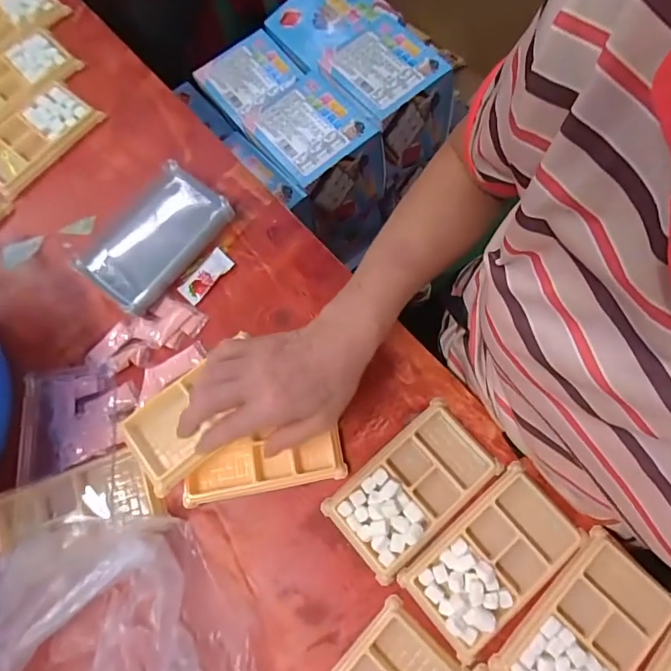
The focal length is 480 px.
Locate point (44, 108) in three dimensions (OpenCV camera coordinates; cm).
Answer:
(-32.5, -25.6, 54.9)

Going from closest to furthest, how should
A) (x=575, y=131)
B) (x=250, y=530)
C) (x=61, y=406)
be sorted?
(x=575, y=131), (x=250, y=530), (x=61, y=406)

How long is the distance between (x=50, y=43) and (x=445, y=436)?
0.63m

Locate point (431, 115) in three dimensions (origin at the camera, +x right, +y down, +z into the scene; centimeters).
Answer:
(14.3, -32.6, 68.8)

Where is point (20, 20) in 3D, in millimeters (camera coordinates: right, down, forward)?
(-378, -381, 589)

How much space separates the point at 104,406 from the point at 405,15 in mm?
1192

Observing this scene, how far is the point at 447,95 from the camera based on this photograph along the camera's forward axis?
0.67 meters

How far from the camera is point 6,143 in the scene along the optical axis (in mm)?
544

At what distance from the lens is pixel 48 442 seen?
0.45 metres

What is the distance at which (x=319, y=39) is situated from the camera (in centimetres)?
70.9

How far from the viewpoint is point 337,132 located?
63.0 cm

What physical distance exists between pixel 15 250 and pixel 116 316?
142mm

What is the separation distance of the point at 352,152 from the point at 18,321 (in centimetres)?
43.2

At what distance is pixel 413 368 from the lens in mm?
438

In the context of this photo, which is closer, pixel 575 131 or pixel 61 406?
pixel 575 131

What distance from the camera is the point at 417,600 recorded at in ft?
1.24

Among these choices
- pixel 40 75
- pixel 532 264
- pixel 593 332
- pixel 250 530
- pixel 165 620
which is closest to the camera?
pixel 593 332

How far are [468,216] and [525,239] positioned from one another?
0.446 ft

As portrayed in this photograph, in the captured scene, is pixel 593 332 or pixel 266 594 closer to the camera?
pixel 593 332

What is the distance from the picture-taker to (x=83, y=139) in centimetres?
54.4

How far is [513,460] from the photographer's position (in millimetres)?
406

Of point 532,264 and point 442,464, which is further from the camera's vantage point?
point 442,464

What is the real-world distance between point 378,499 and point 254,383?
14.7cm
